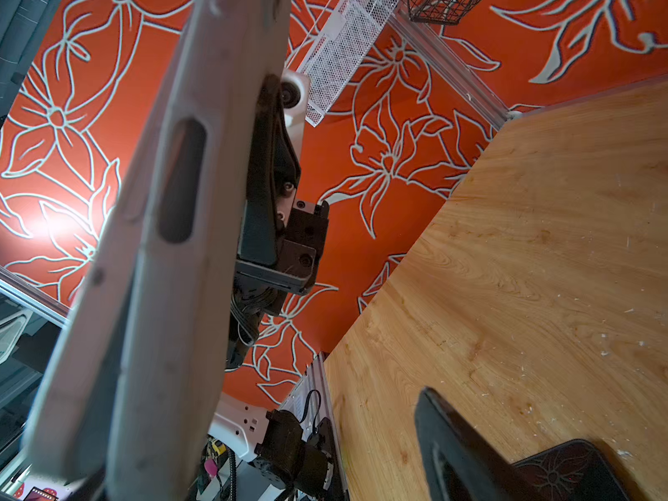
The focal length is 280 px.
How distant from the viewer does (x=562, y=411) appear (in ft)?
1.00

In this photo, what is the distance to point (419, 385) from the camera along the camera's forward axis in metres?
0.46

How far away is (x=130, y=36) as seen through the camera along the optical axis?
562 mm

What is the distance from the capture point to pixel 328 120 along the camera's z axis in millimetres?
678

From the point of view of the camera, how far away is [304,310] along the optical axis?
0.78 m

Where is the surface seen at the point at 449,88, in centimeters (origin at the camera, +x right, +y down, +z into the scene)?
(27.7, -37.1, 70.8)

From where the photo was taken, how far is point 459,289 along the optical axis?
0.51 m

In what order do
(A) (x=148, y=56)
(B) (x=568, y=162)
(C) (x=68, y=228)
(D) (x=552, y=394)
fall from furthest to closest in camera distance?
(C) (x=68, y=228) → (A) (x=148, y=56) → (B) (x=568, y=162) → (D) (x=552, y=394)

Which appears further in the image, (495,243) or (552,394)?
(495,243)

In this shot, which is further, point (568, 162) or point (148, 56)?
point (148, 56)

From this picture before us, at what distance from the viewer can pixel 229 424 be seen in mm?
419

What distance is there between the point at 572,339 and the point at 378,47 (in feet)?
2.12

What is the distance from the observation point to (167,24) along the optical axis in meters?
0.57

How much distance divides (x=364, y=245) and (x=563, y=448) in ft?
1.74

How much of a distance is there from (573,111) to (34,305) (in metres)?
1.22

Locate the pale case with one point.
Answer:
[156, 260]

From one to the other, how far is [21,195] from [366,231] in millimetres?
849

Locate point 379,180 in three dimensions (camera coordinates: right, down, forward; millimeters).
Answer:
(111, -169, 731)
